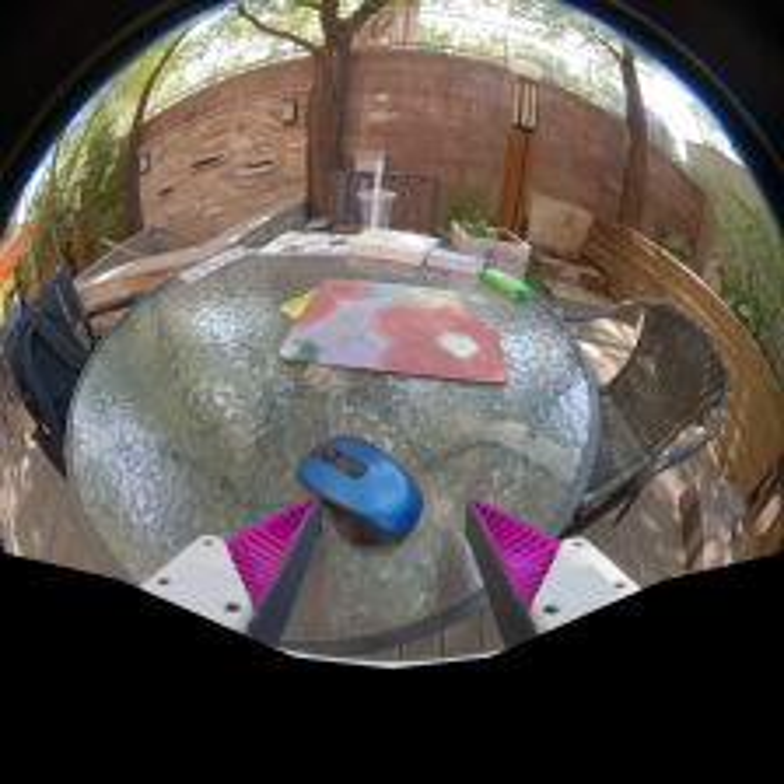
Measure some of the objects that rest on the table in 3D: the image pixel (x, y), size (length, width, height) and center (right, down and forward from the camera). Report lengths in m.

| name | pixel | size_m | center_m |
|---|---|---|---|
| blue computer mouse | [379, 498] | [0.085, 0.056, 0.025] | [-0.021, 0.068, 0.206] |

